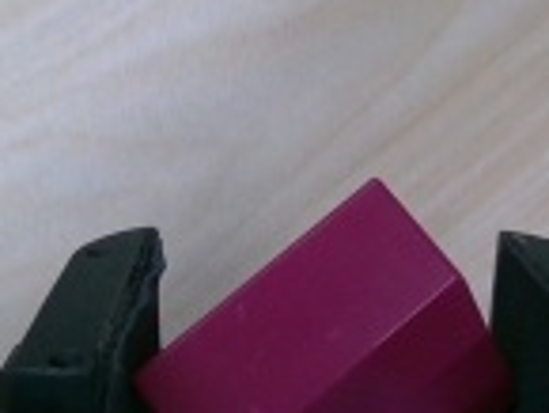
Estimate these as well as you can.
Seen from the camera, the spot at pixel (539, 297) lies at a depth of 0.09 meters.
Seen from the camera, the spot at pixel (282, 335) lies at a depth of 0.09 meters.
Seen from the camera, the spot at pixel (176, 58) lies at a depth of 0.16 meters.
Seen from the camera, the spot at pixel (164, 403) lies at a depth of 0.09 meters.
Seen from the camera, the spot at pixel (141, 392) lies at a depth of 0.09 meters.
